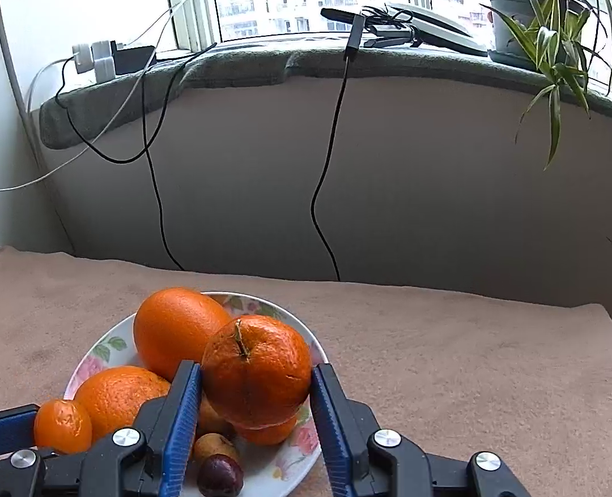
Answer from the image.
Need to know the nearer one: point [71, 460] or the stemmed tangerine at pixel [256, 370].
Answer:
Point [71, 460]
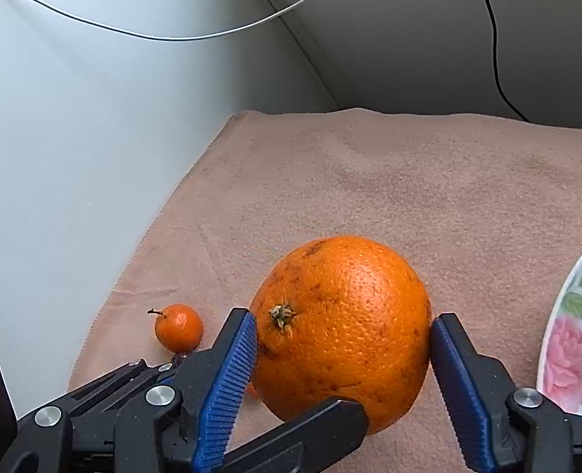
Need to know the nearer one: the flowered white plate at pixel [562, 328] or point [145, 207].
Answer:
The flowered white plate at pixel [562, 328]
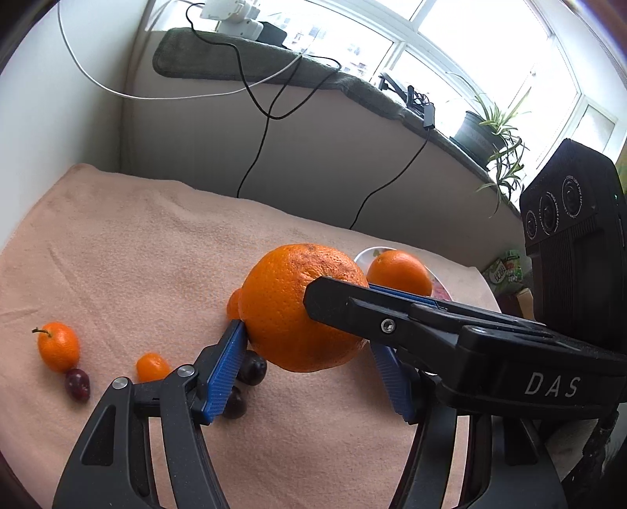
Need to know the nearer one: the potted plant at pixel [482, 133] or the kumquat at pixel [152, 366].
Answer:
The kumquat
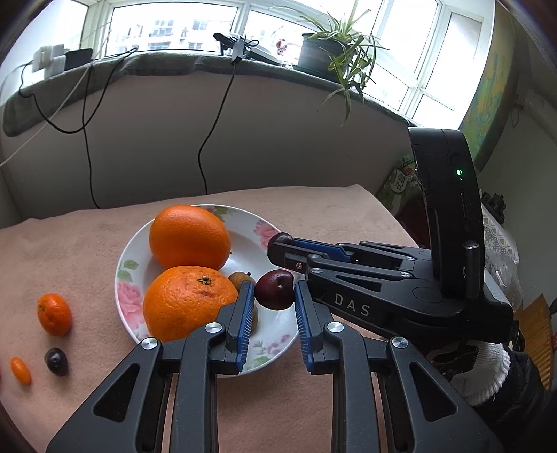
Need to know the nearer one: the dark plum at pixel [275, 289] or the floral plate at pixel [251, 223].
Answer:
The dark plum
